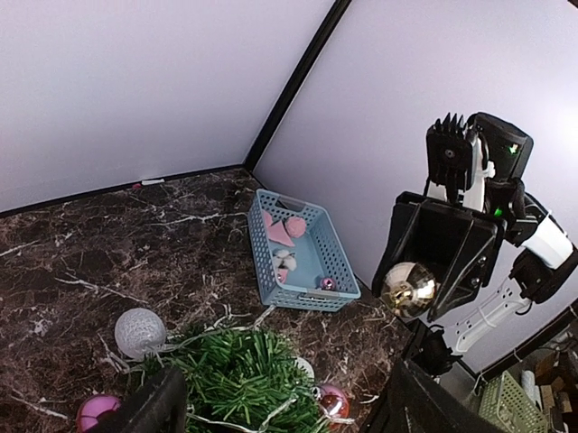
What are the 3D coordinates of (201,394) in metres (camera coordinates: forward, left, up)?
(0.175, 0.052, -0.115)

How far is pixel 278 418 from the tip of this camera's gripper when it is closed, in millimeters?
141

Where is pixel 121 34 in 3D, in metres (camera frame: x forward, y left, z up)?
(0.416, 0.273, 0.312)

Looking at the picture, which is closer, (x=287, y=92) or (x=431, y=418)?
(x=431, y=418)

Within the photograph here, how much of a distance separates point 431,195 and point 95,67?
1.776ft

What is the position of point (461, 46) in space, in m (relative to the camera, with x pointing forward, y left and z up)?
(0.589, -0.439, 0.419)

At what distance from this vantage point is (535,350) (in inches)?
23.62

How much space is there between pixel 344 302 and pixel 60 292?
55.7 cm

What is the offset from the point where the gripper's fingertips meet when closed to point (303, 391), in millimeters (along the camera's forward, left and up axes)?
(117, -14, -77)

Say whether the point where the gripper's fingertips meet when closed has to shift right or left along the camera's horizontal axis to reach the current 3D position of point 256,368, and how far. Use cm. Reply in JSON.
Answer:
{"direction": "left", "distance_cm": 2.2}

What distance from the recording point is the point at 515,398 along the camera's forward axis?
0.640 metres

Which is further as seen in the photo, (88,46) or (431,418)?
(88,46)

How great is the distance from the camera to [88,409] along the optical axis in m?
0.164

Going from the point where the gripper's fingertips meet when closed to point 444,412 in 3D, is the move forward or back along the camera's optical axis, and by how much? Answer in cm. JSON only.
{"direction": "back", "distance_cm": 3.4}

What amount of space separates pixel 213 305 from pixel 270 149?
597mm

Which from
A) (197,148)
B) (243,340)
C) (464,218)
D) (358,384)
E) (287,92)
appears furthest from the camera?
(287,92)

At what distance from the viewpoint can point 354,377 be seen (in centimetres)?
56.5

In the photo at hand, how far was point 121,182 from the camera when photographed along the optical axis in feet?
2.200

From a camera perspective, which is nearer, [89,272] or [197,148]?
[89,272]

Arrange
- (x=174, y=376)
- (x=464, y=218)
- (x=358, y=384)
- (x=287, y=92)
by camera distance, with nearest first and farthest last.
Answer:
(x=174, y=376), (x=464, y=218), (x=358, y=384), (x=287, y=92)

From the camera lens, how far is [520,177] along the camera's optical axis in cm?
26.5

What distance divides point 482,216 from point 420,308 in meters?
0.099

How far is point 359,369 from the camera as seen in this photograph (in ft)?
1.920

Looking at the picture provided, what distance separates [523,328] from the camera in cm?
63.7

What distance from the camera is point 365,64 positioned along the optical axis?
2.449 feet

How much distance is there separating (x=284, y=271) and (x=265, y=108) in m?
0.498

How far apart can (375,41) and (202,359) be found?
82.9 centimetres
